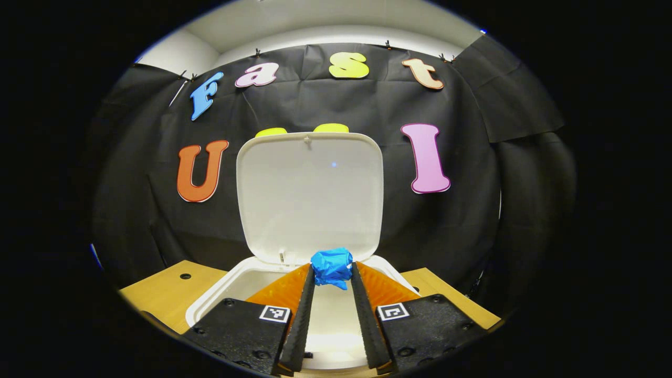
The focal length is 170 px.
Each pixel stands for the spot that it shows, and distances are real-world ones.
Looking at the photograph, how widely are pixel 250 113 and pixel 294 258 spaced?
2.095ft

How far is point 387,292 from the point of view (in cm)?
8.6

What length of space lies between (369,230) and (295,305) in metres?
0.153

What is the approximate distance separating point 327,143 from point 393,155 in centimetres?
41.3

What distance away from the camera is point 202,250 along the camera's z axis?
19.43 inches

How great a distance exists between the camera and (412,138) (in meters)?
0.532

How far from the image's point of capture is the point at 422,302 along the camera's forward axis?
60 millimetres

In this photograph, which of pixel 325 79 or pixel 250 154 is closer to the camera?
pixel 250 154

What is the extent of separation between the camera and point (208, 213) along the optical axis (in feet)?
1.670

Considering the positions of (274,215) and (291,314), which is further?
(274,215)

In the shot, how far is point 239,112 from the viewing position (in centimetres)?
54.6

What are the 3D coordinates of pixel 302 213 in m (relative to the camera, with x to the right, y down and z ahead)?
(-0.039, 0.031, 0.205)

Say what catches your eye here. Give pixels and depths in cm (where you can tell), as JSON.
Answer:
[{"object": "crumpled blue paper ball", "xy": [332, 266], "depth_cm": 12.9}, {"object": "white plastic desktop garbage bin", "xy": [210, 304]}]

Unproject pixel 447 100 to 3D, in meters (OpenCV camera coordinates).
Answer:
(0.508, -0.466, 0.516)

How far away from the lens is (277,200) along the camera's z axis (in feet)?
0.656

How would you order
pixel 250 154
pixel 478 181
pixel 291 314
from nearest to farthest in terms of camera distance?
pixel 291 314
pixel 250 154
pixel 478 181

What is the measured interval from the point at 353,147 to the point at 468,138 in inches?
26.14

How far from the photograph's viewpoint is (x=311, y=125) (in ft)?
1.816
